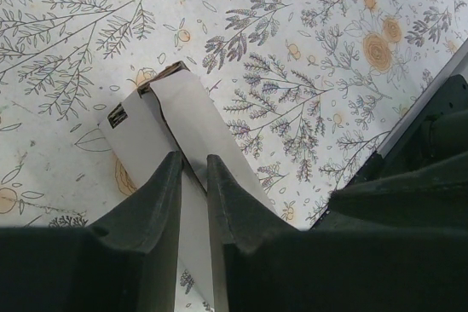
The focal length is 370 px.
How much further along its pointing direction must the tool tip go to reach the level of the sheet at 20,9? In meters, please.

About 0.10 m.

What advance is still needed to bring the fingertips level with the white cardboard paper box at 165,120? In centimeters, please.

About 1 cm along the axis.

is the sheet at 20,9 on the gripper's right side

no

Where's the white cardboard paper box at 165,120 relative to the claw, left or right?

It's left for the white cardboard paper box at 165,120.

